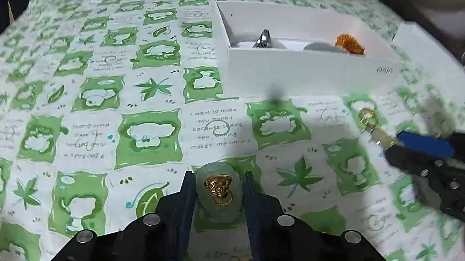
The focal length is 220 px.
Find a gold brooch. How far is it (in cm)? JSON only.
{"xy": [219, 183], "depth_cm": 12.7}
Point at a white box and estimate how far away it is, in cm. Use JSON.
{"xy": [249, 72], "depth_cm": 15.9}
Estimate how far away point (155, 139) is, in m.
0.14
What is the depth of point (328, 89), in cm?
18.1
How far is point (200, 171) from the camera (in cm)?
13.3
